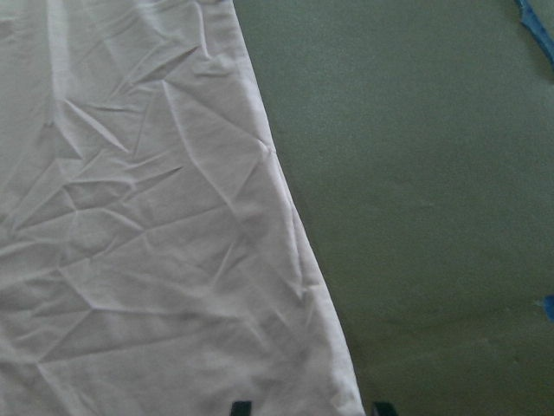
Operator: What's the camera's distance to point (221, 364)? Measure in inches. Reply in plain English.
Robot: The estimated depth of point (221, 364) from the camera is 6.6 inches.
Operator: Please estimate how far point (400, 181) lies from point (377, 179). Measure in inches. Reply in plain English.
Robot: The segment joining point (400, 181) and point (377, 179) has a length of 0.4 inches.
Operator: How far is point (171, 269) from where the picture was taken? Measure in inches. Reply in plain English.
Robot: Point (171, 269) appears at a camera distance of 7.2 inches.
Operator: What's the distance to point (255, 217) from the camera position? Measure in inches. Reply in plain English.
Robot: Point (255, 217) has a depth from the camera of 7.4 inches.
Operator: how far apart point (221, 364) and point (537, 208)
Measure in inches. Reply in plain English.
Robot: Measured in 3D, the distance from point (221, 364) to point (537, 208) is 6.1 inches.
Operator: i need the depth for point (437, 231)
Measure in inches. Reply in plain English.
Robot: The depth of point (437, 231) is 7.0 inches.
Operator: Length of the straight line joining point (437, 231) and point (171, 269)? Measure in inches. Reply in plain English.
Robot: A straight line from point (437, 231) to point (171, 269) would be 4.8 inches long.
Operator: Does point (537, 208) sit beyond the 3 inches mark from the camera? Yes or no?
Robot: Yes
